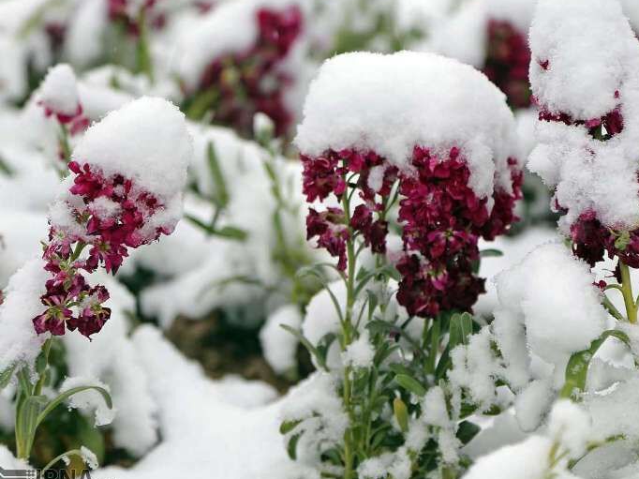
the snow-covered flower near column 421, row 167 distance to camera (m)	0.61
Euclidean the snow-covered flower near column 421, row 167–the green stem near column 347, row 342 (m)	0.13
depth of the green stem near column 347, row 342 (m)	0.68
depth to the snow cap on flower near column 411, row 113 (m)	0.63
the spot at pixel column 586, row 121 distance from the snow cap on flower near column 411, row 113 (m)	0.10
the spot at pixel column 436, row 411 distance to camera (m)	0.64
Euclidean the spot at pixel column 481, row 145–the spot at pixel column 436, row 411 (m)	0.15
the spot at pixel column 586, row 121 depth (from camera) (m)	0.58
